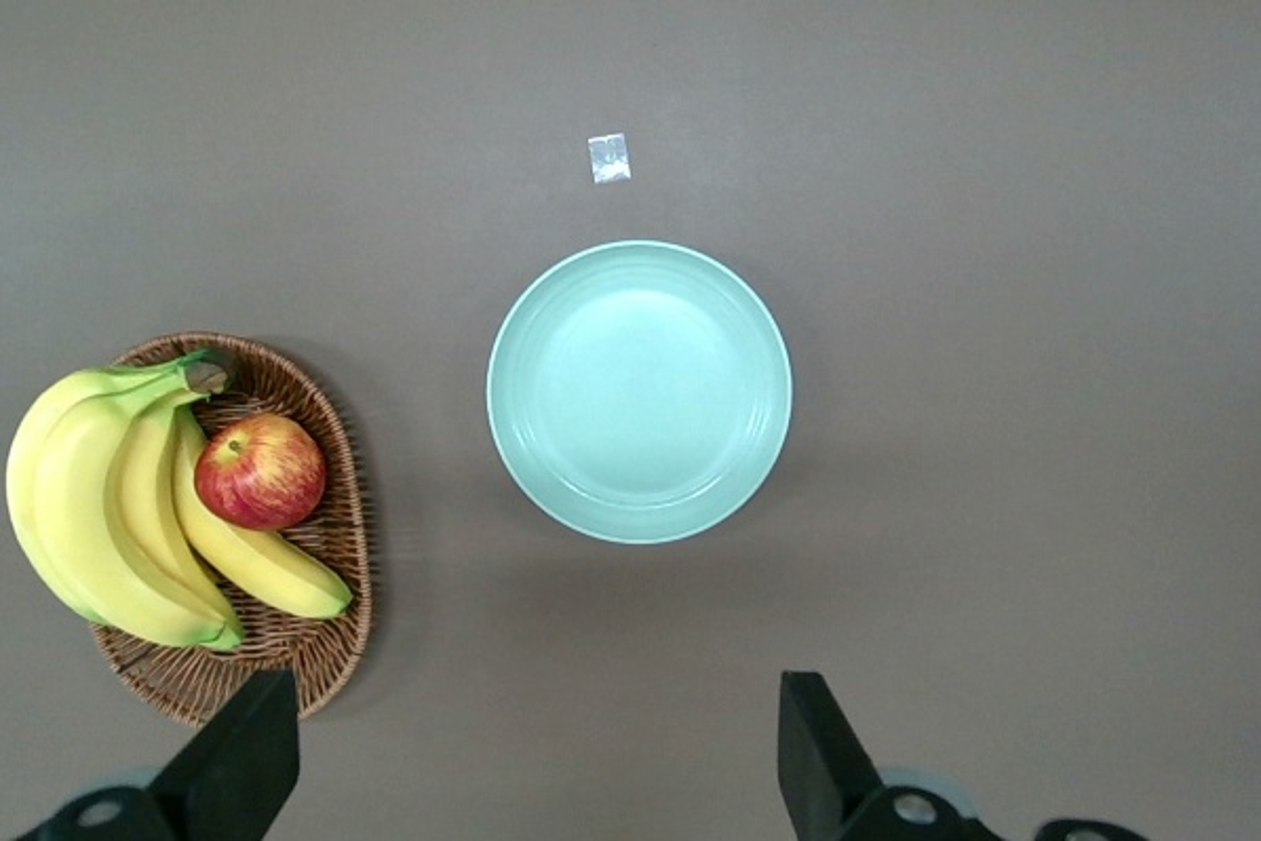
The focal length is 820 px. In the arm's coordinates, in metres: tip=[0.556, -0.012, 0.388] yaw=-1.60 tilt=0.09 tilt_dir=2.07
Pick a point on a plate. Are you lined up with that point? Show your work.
Plate: at (639, 376)
Spot straight below the gripper: (620, 396)
Offset right in the picture ≈ 0.013 m
Offset up in the picture ≈ 0.013 m
Picture right, in the arm's axes = (cos(yaw), sin(yaw)) = (cos(-1.60), sin(-1.60)) = (-0.029, -1.000)
Picture up, in the arm's axes = (-sin(yaw), cos(yaw)) = (1.000, -0.029)
Move = offset right × picture right + offset up × picture up = 0.013 × (-0.029, -1.000) + 0.013 × (1.000, -0.029) = (0.013, -0.013) m
New position = tip + move = (0.556, -0.012) + (0.013, -0.013) = (0.569, -0.025) m
Length of the move = √(0.013² + (-0.013)²) = 0.018 m
Lined up (within 0.02 m)? 0.018 < 0.02, so yes
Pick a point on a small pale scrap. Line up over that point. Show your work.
Small pale scrap: at (608, 148)
Spot straight below the gripper: (620, 396)
Offset right in the picture ≈ -0.006 m
Offset up in the picture ≈ 0.163 m
Picture right, in the arm's axes = (cos(yaw), sin(yaw)) = (cos(-1.60), sin(-1.60)) = (-0.029, -1.000)
Picture up, in the arm's axes = (-sin(yaw), cos(yaw)) = (1.000, -0.029)
Move = offset right × picture right + offset up × picture up = -0.006 × (-0.029, -1.000) + 0.163 × (1.000, -0.029) = (0.163, 0.001) m
New position = tip + move = (0.556, -0.012) + (0.163, 0.001) = (0.719, -0.011) m
Length of the move = √(0.163² + 0.001²) = 0.163 m
Lined up to begin with (within 0.02 m)? 0.163 ≥ 0.02, so no
